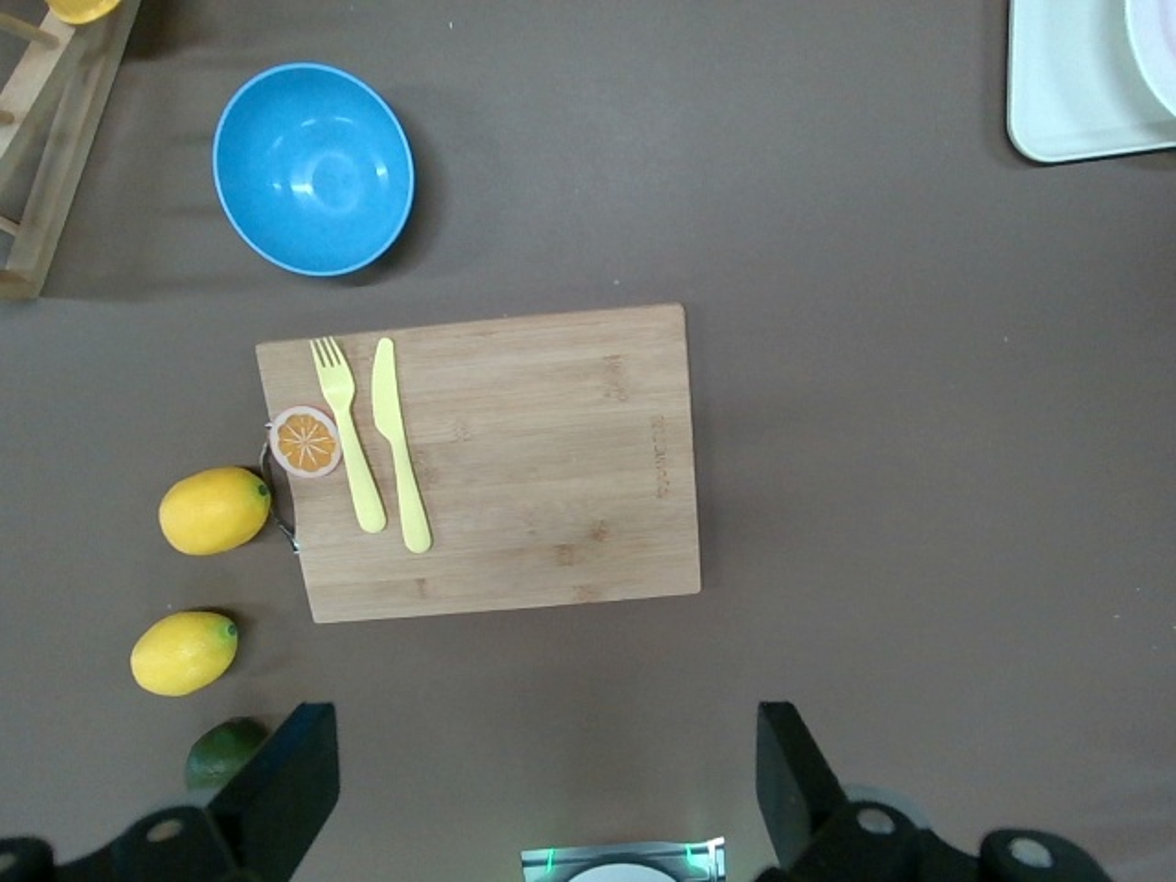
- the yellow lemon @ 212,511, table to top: 56 millimeters
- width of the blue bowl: 132 millimeters
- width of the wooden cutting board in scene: 322 millimeters
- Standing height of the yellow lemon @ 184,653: 57 millimeters
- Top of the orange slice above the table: 19 millimeters
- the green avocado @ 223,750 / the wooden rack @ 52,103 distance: 508 millimeters
